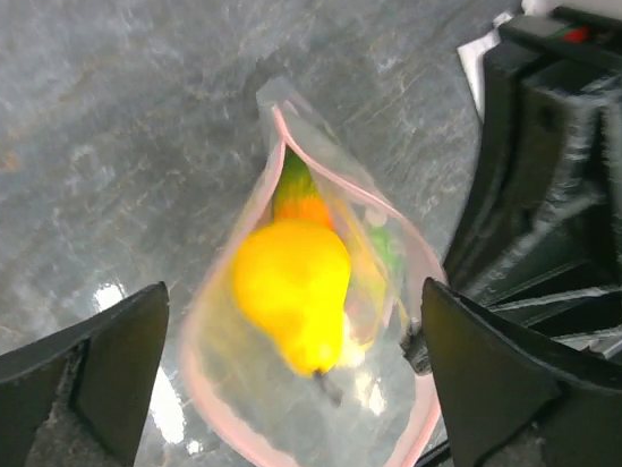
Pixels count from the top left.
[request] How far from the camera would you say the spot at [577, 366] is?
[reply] 3.1in
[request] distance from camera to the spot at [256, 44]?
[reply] 16.8in
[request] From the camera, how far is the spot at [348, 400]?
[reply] 17.8in
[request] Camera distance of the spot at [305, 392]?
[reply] 17.3in
